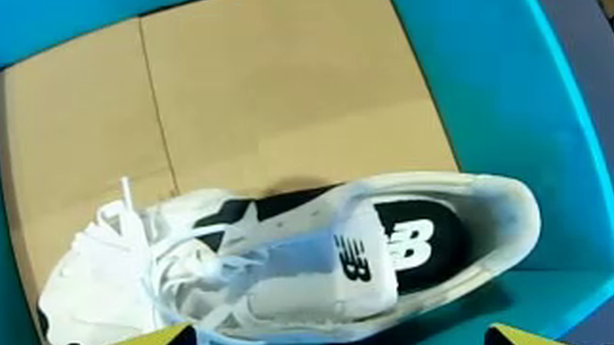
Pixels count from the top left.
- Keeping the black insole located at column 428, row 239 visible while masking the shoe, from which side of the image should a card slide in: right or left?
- Left.
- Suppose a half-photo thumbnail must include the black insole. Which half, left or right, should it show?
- Right.
